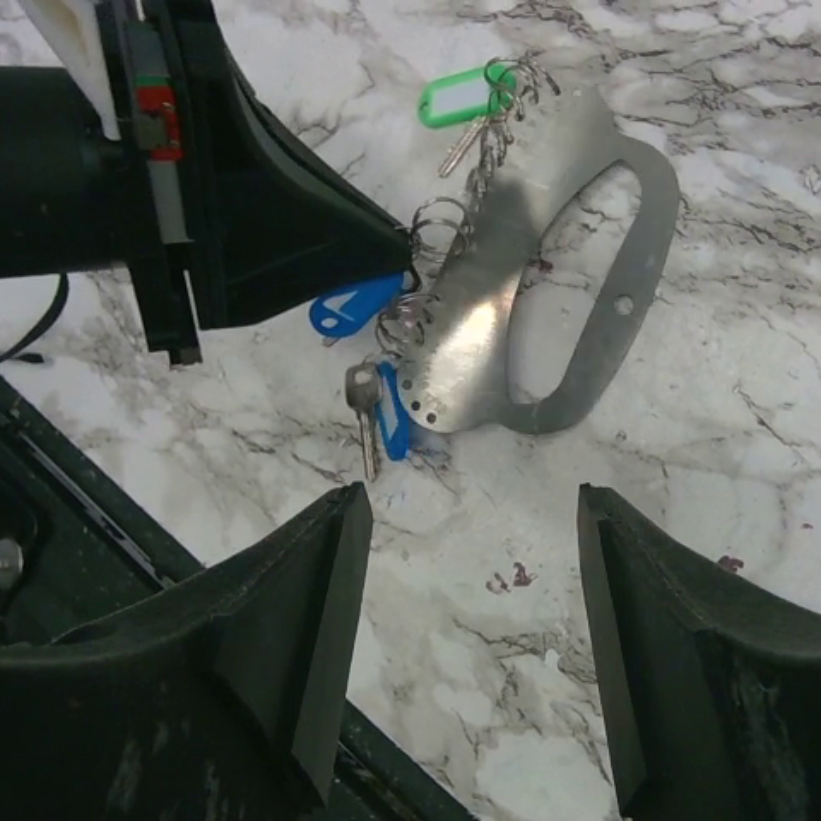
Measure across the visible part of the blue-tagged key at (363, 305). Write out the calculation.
Physical size ≈ 4.0 cm
Edges: (312, 323), (400, 293)
Size in pixels = √((400 - 312)² + (323 - 293)²) = 93 px
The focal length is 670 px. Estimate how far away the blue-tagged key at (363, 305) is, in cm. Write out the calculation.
Distance = focal length · physical size / size in pixels = 670 · 4.0 / 93 = 28.8 cm
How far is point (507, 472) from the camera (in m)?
0.28
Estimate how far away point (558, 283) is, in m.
0.27
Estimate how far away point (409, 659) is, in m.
0.28
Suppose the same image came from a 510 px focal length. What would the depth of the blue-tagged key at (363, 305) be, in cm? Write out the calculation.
Distance = focal length · physical size / size in pixels = 510 · 4.0 / 93 = 21.9 cm
